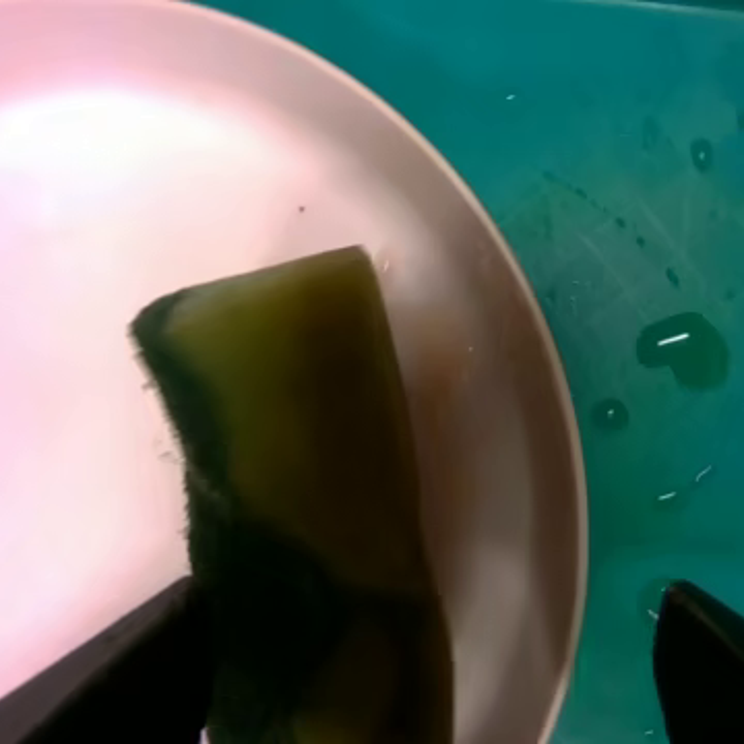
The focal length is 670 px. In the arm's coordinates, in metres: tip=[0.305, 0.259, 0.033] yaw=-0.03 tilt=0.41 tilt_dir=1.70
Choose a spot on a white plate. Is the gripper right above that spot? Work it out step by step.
White plate: pixel (58, 158)
Going straight down, the gripper lands at: (443, 544)
Error right in the picture ≈ -0.080 m
Error up in the picture ≈ 0.077 m
Picture right, in the arm's axes = (cos(yaw), sin(yaw)) = (cos(-0.03), sin(-0.03)) = (1.000, -0.030)
Picture up, in the arm's axes = (-sin(yaw), cos(yaw)) = (0.030, 1.000)
Move = error right * picture right + error up * picture up = -0.080 * (1.000, -0.030) + 0.077 * (0.030, 1.000) = (-0.078, 0.079) m
Target = tip + move = (0.305, 0.259) + (-0.078, 0.079) = (0.227, 0.338) m
Distance to move = sqrt((-0.078)^2 + 0.079^2) = 0.111 m
Lined up (within 0.02 m)? 0.111 >= 0.02, so no
